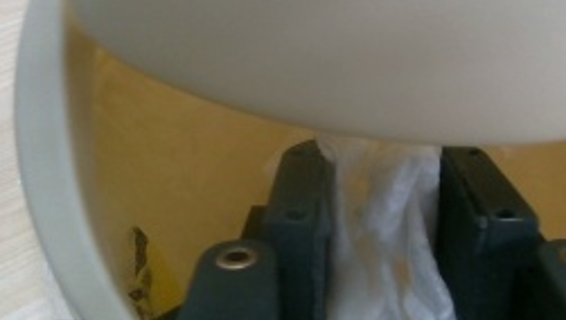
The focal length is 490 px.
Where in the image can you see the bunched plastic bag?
[386, 260]

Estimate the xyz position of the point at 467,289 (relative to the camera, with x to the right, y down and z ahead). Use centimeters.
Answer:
(3.0, 2.1, 7.7)

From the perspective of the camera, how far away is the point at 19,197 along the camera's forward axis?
0.251 m

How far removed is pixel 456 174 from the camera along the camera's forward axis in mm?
87

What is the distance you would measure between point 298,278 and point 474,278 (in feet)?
0.091

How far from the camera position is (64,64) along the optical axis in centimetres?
7.7

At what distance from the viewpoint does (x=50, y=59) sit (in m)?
0.076

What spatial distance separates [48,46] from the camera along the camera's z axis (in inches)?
3.00

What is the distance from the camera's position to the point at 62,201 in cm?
7.7

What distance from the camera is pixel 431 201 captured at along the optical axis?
90 millimetres

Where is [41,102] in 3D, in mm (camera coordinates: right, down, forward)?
(-36, -9, 76)

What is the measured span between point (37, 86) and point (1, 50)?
0.847 ft

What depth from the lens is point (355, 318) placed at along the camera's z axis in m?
0.085
